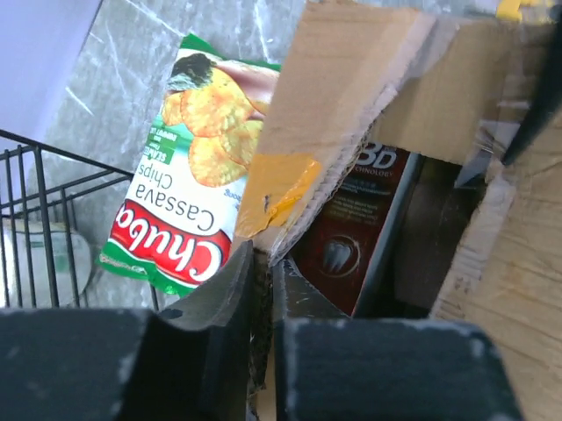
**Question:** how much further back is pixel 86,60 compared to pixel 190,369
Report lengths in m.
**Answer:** 0.405 m

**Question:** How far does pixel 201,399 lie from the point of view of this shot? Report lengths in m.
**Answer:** 0.062 m

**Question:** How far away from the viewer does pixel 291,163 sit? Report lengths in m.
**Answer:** 0.144 m

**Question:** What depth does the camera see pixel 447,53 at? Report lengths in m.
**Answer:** 0.168 m

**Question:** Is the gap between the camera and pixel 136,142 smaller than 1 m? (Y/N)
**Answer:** Y

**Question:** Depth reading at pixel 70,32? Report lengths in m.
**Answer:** 0.456 m

